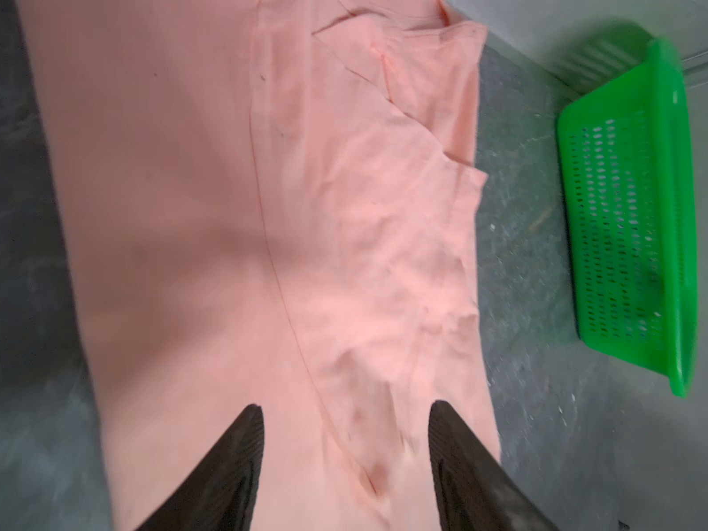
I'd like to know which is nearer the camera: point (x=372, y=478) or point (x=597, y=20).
Point (x=372, y=478)
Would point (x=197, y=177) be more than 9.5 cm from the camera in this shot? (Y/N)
Y
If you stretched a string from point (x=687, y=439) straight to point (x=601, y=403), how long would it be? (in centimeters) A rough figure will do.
Approx. 16 cm
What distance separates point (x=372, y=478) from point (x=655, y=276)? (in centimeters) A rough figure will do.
Approx. 36 cm
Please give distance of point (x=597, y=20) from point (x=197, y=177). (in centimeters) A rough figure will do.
Approx. 44 cm
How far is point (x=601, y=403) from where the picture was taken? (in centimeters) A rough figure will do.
Approx. 49 cm
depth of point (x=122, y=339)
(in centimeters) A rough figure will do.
Approx. 11 cm
